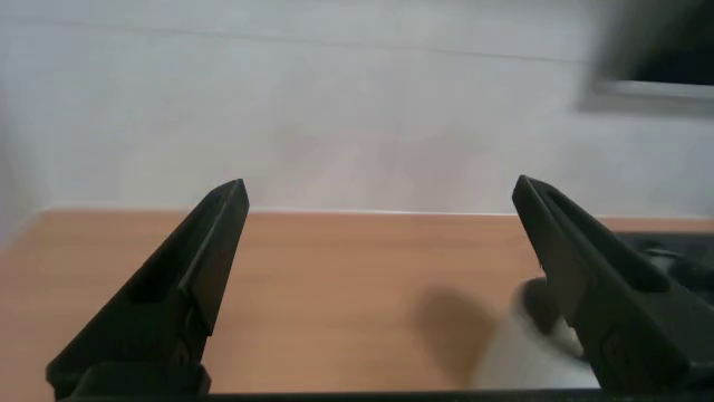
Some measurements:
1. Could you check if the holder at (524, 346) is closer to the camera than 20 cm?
No.
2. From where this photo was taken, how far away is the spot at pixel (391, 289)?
69.6 cm.
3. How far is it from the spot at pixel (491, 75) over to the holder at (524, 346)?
56.6 cm.
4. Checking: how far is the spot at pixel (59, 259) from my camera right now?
66.3 cm.
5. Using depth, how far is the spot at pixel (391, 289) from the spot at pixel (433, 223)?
26.8 cm.
